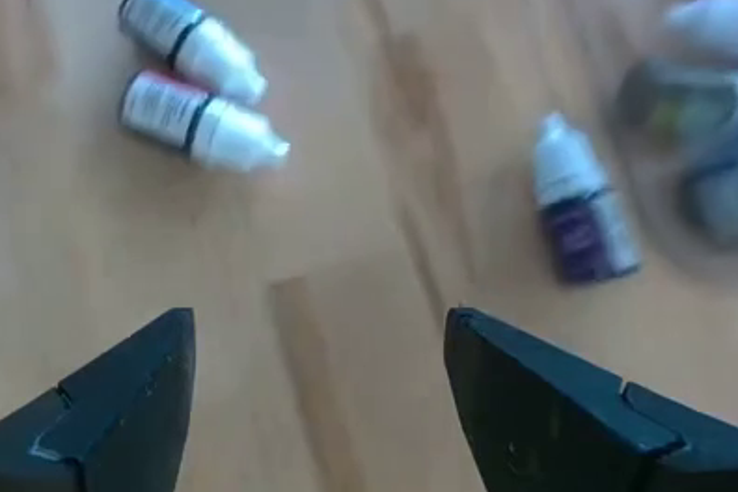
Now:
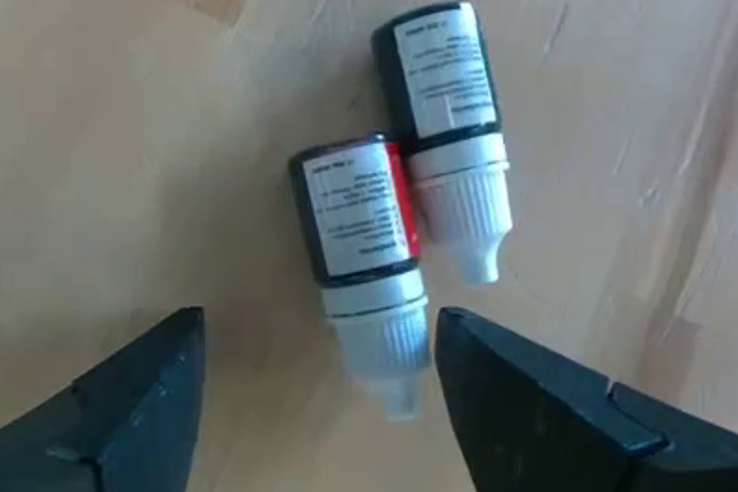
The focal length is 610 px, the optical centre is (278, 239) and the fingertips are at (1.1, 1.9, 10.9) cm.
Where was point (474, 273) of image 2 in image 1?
[243, 93]
